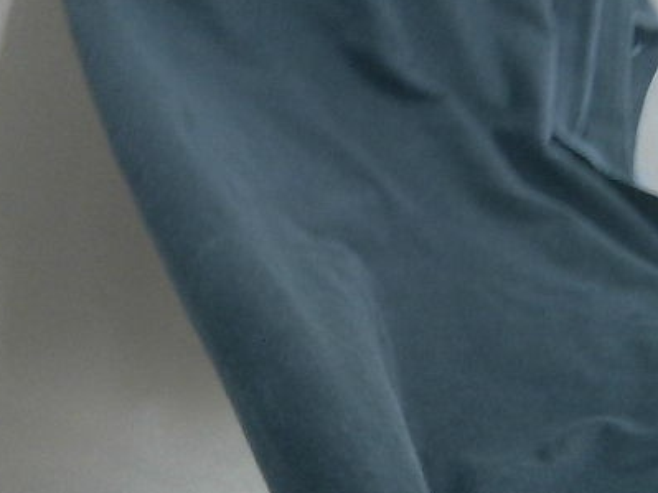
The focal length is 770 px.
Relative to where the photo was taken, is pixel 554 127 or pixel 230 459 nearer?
pixel 230 459

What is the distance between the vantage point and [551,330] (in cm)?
37.3

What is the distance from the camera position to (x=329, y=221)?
0.35m

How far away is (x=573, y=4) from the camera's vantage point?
1.385 ft

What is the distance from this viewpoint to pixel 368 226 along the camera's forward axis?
1.178 ft

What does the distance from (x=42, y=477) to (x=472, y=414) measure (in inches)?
7.32

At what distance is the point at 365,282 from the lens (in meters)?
0.35

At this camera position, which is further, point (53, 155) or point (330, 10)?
point (330, 10)

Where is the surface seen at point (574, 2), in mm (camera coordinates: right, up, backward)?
(138, 137, -423)

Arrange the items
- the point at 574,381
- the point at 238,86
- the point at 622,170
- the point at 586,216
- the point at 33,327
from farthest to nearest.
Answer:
the point at 622,170
the point at 586,216
the point at 574,381
the point at 238,86
the point at 33,327

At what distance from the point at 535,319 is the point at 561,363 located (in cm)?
2.5

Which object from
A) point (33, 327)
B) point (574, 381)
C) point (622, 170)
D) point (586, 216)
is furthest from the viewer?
point (622, 170)

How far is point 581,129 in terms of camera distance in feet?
1.38

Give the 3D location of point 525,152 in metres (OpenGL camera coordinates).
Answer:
(0.102, 0.049, -0.394)

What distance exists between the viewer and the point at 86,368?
33.1 centimetres

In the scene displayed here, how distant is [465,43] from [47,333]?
23.8cm

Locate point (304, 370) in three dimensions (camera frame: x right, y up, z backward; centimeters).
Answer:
(-0.8, -4.2, -25.9)

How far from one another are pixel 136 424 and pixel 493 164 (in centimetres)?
21.0

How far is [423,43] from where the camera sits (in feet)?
1.23

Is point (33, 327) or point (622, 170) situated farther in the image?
point (622, 170)

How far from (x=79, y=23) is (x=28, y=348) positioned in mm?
133

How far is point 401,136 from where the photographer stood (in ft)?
1.22

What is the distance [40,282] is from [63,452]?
0.07 metres
